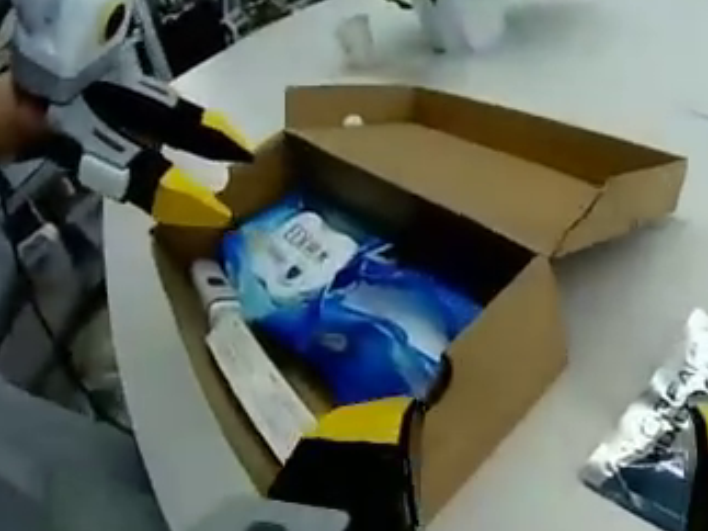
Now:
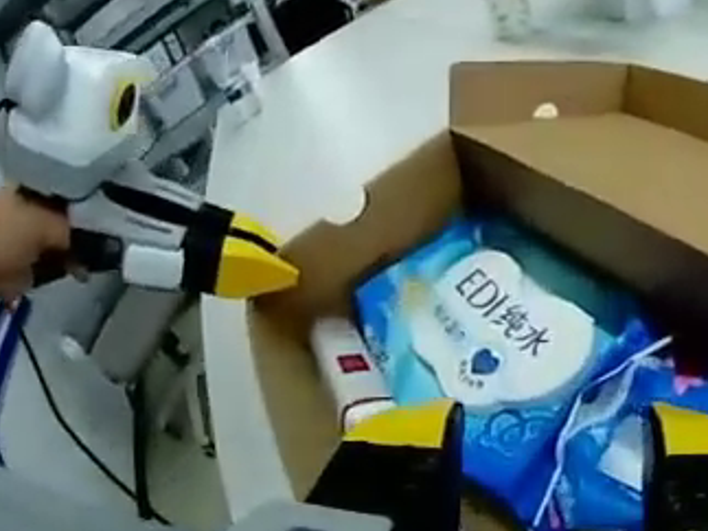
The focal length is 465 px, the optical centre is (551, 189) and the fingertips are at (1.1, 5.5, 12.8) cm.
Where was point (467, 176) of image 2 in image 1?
[295, 163]
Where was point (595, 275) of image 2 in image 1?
[367, 221]
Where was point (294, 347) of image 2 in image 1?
[180, 273]
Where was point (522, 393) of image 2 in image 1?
[312, 286]
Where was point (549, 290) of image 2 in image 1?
[336, 231]
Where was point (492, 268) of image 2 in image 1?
[305, 222]
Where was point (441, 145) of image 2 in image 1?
[278, 142]
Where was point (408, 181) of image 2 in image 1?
[256, 164]
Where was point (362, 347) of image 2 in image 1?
[222, 274]
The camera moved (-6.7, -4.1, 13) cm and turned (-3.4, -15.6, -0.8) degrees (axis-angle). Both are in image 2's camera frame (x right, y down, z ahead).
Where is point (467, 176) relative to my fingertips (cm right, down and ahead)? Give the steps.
Same point in image 1: (295, 163)
Lens distortion: too large to triangulate
Depth ≈ 27.5 cm
Right of the camera = (x - centre x) * depth / focal length = (467 - 551) * 27.5 / 465 = -5.0 cm
Down from the camera = (y - centre y) * depth / focal length = (176 - 189) * 27.5 / 465 = -0.8 cm
Offset = (right, down, depth) - fingertips = (-5.0, -0.8, 27.5) - (1.1, 5.5, 12.8) = (-6.1, -6.3, 14.7) cm
Would the fingertips close on that exact spot? no
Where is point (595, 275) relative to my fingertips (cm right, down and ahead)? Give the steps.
Same point in image 1: (367, 221)
Lens distortion: too large to triangulate
Depth ≈ 21.2 cm
Right of the camera = (x - centre x) * depth / focal length = (595 - 551) * 21.2 / 465 = 2.0 cm
Down from the camera = (y - centre y) * depth / focal length = (275 - 189) * 21.2 / 465 = 3.9 cm
Offset = (right, down, depth) - fingertips = (2.0, 3.9, 21.2) - (1.1, 5.5, 12.8) = (0.9, -1.6, 8.4) cm
Would the fingertips close on that exact spot? no
